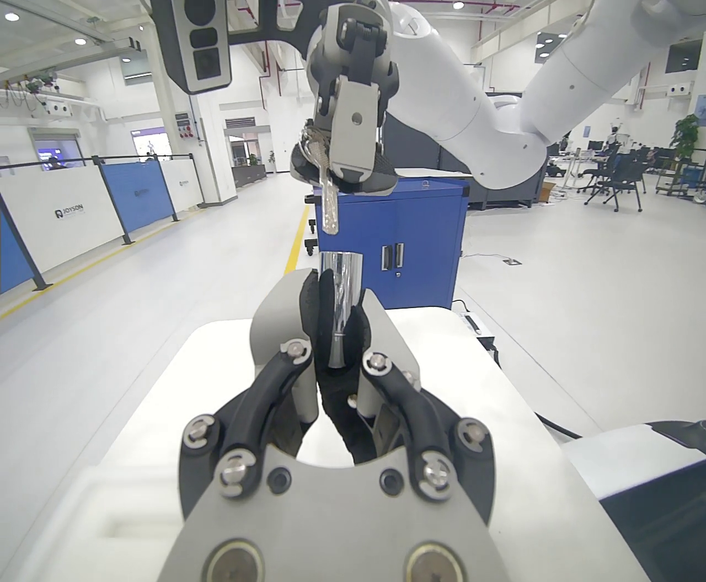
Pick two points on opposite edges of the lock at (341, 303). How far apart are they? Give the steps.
Actual size: about 4.5 cm
Opposite edges: (341, 252), (341, 364)
Apparent size = 364 - 252 = 112 px
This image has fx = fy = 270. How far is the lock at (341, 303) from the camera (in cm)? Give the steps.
Depth = focal length * actual size / apparent size = 270 * 4.5 / 112 = 10.8 cm
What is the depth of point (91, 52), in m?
3.80
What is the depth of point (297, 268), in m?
2.49
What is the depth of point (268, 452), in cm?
6.5
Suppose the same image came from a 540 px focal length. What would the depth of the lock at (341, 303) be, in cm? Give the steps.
Depth = focal length * actual size / apparent size = 540 * 4.5 / 112 = 21.7 cm
